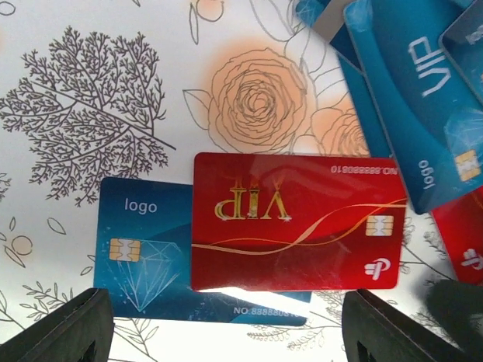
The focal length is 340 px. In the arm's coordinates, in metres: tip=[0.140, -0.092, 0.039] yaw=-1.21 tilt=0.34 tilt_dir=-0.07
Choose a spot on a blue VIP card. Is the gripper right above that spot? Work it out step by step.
Blue VIP card: pixel (144, 213)
Spot straight below the gripper: (216, 263)
Error right in the picture ≈ -0.026 m
Error up in the picture ≈ 0.021 m
Picture right, in the arm's axes = (cos(yaw), sin(yaw)) = (cos(-1.21), sin(-1.21)) = (0.353, -0.936)
Picture up, in the arm's axes = (-sin(yaw), cos(yaw)) = (0.936, 0.353)
Move = error right * picture right + error up * picture up = -0.026 * (0.353, -0.936) + 0.021 * (0.936, 0.353) = (0.010, 0.032) m
Target = tip + move = (0.140, -0.092) + (0.010, 0.032) = (0.150, -0.060) m
Length of the move = sqrt(0.010^2 + 0.032^2) = 0.034 m
Lined up (within 0.02 m)? 0.034 >= 0.02, so no
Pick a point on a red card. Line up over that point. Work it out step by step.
Red card: pixel (297, 221)
Spot straight below the gripper: (216, 263)
Error right in the picture ≈ 0.031 m
Error up in the picture ≈ 0.015 m
Picture right, in the arm's axes = (cos(yaw), sin(yaw)) = (cos(-1.21), sin(-1.21)) = (0.353, -0.936)
Picture up, in the arm's axes = (-sin(yaw), cos(yaw)) = (0.936, 0.353)
Move = error right * picture right + error up * picture up = 0.031 * (0.353, -0.936) + 0.015 * (0.936, 0.353) = (0.025, -0.024) m
Target = tip + move = (0.140, -0.092) + (0.025, -0.024) = (0.165, -0.116) m
Length of the move = sqrt(0.025^2 + (-0.024)^2) = 0.035 m
Lined up to begin with (within 0.02 m)? 0.035 >= 0.02, so no
